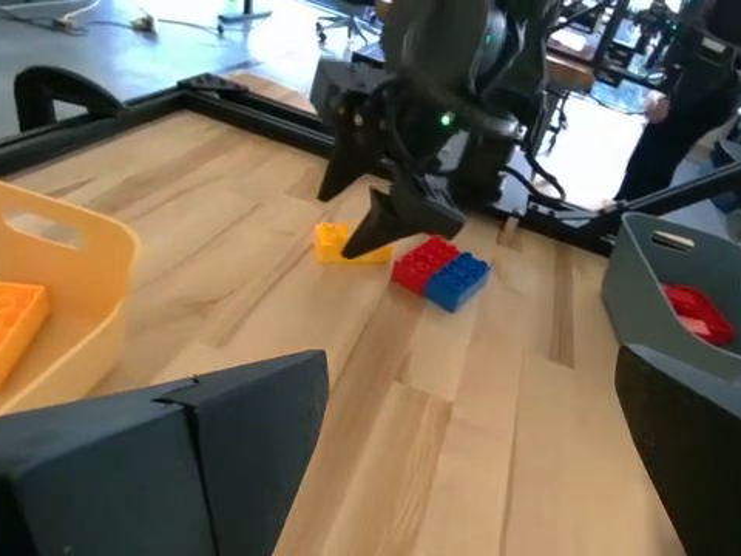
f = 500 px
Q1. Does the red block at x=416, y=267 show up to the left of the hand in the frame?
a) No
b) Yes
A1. b

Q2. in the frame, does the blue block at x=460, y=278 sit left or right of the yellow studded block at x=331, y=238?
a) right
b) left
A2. a

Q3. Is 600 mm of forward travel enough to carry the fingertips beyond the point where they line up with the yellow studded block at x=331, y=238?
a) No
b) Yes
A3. b

